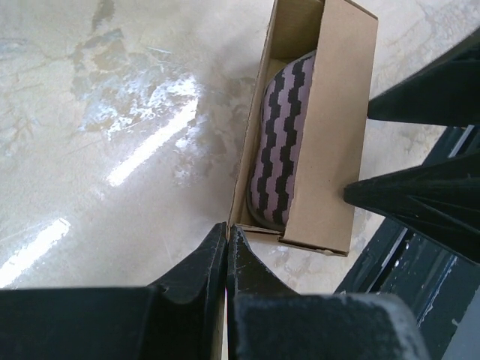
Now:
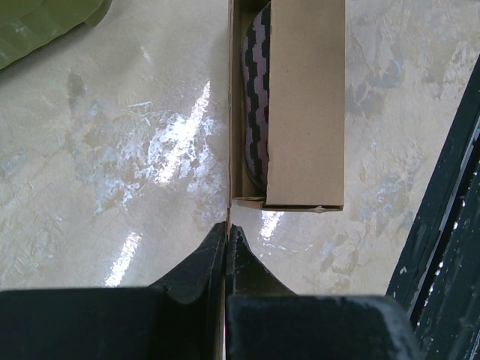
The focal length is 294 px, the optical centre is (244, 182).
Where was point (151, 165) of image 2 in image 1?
[150, 108]
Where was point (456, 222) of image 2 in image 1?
[398, 260]
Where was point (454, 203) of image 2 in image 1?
[399, 245]
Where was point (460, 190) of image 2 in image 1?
[406, 235]
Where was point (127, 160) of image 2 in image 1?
[128, 94]
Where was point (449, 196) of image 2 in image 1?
[396, 239]
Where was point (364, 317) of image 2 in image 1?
on the gripper
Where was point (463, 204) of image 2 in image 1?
[407, 247]
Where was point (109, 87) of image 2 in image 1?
[137, 23]
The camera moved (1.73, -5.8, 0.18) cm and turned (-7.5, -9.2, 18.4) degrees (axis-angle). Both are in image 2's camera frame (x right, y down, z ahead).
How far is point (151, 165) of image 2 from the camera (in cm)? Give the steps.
In image 1: (150, 108)
Lens distortion: small
Without the rotation = (150, 108) rotated by (7.5, 9.2, -18.4) degrees = (173, 97)
Disparity in y = 97 - 165 = -68 px
Pixels from centre = 97 - 182 = -85 px
Depth = (focal length * move down - pixels from centre * move ahead) / disparity = (294 * (-5.8) - (-85) * 0.18) / (-68) = (-1705.2 - (-15.3)) / (-68) = -1689.9 / (-68) = 24.9 cm
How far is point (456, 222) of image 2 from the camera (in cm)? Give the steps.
In image 1: (398, 260)
Lens distortion: small
Without the rotation = (398, 260) rotated by (7.5, 9.2, -18.4) degrees = (473, 162)
Disparity in y = 162 - 222 = -60 px
Pixels from centre = 162 - 182 = -20 px
Depth = (focal length * move down - pixels from centre * move ahead) / disparity = (294 * (-5.8) - (-20) * 0.18) / (-60) = (-1705.2 - (-3.6)) / (-60) = -1701.6 / (-60) = 28.4 cm
